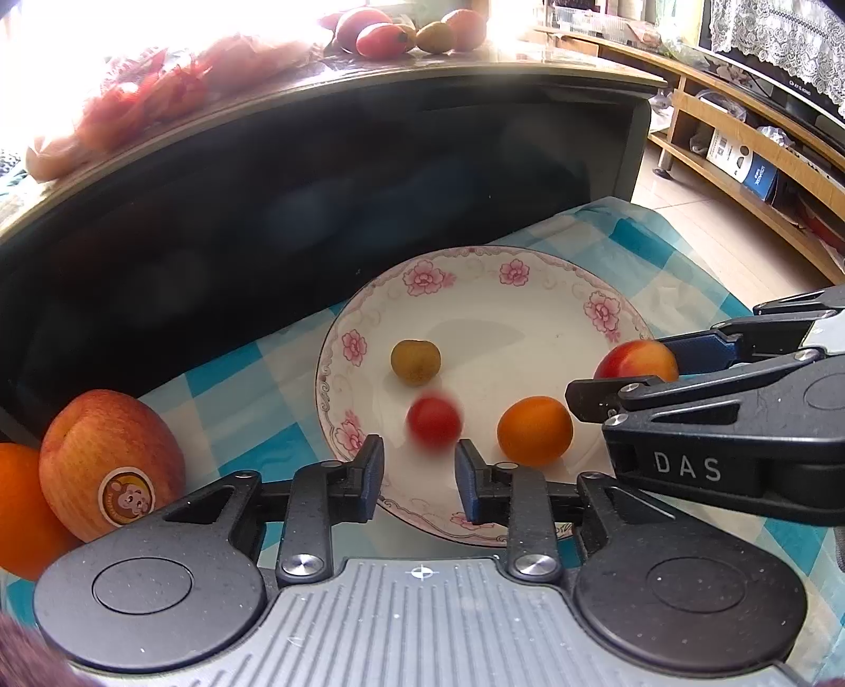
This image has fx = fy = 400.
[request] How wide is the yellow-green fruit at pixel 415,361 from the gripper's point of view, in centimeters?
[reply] Roughly 2.6 centimeters.
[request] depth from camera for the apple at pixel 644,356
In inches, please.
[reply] About 5.7 inches.
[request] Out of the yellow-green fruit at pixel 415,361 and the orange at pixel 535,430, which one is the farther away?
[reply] My answer is the yellow-green fruit.
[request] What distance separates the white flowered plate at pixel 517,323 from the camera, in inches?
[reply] It's roughly 9.1 inches from the lens.
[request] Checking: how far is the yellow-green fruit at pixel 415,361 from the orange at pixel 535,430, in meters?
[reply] Best guess: 0.070 meters.
